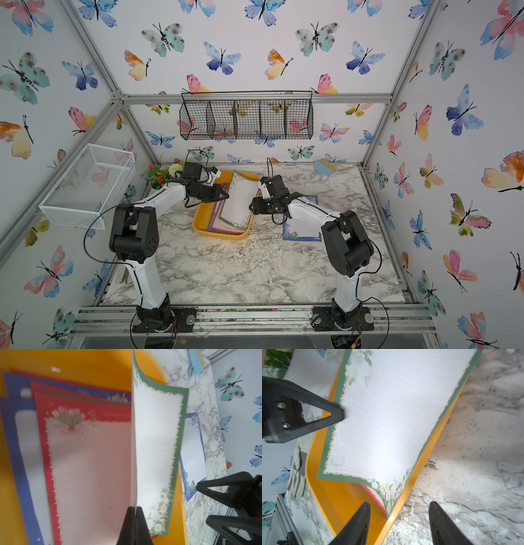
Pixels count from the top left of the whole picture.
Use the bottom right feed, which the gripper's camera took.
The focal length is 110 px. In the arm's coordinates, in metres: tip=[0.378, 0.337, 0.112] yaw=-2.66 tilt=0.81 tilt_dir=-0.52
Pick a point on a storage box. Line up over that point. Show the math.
Storage box: pixel (340, 502)
Going straight down, the gripper lands at: (427, 490)
Gap right in the image ≈ -0.168 m
Gap up in the image ≈ -0.030 m
Image right, in the arm's axes = (cos(yaw), sin(yaw)) = (cos(-2.66), sin(-2.66)) = (-0.886, -0.463)
Image up, in the arm's axes = (-sin(yaw), cos(yaw)) = (0.463, -0.886)
Move = gap right * image right + gap up * image up = -0.168 * (-0.886, -0.463) + (-0.030) * (0.463, -0.886) = (0.135, 0.104) m
Target = tip + move = (0.378, 0.337) + (0.135, 0.104) = (0.513, 0.441) m
Distance to move = sqrt(0.135^2 + 0.104^2) = 0.170 m
Lined up to begin with (within 0.02 m)? 0.170 >= 0.02, so no
